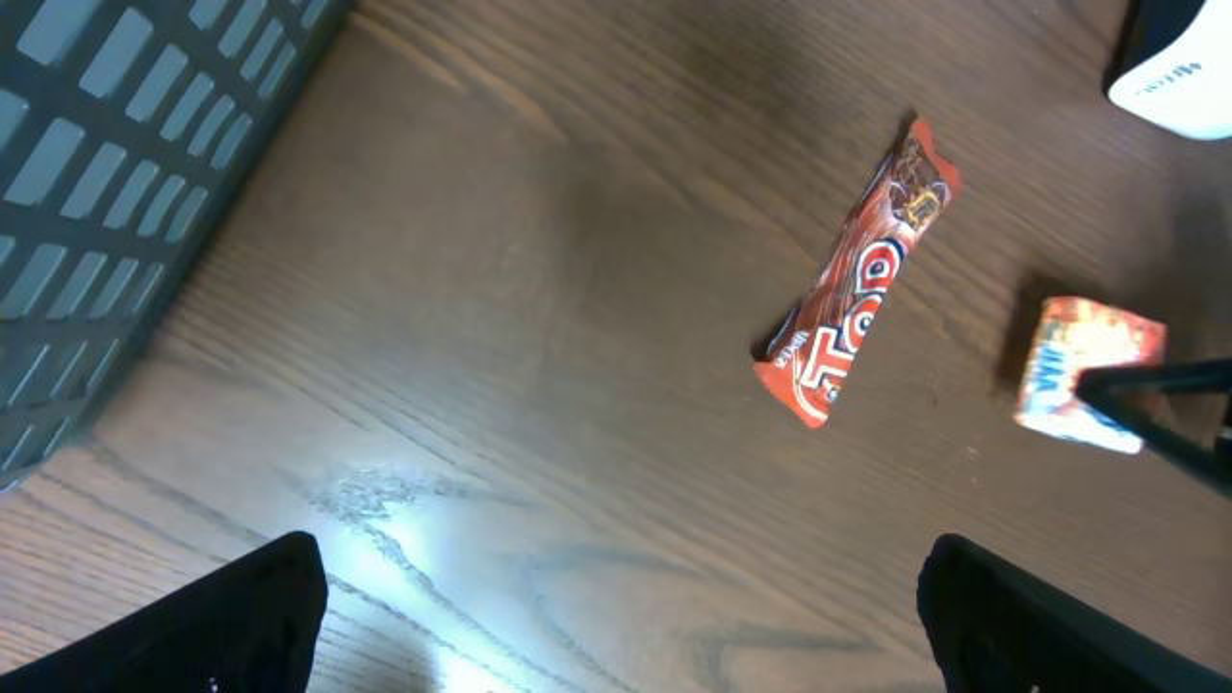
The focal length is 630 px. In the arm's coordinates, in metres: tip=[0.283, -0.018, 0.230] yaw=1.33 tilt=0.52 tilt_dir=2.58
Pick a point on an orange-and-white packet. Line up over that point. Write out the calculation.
Orange-and-white packet: at (811, 355)
Going straight down, the gripper lands at: (538, 425)
Offset right in the image ≈ 0.141 m
Offset up in the image ≈ 0.039 m
Image right, in the arm's axes = (cos(yaw), sin(yaw)) = (cos(1.33), sin(1.33)) = (0.238, 0.971)
Image up, in the arm's axes = (-sin(yaw), cos(yaw)) = (-0.971, 0.238)
Move = offset right * image right + offset up * image up = 0.141 * (0.238, 0.971) + 0.039 * (-0.971, 0.238) = (-0.004, 0.146) m
New position = tip + move = (0.283, -0.018) + (-0.004, 0.146) = (0.279, 0.128) m
Length of the move = sqrt((-0.004)^2 + 0.146^2) = 0.146 m
Lined up to begin with (within 0.02 m)? 0.146 >= 0.02, so no
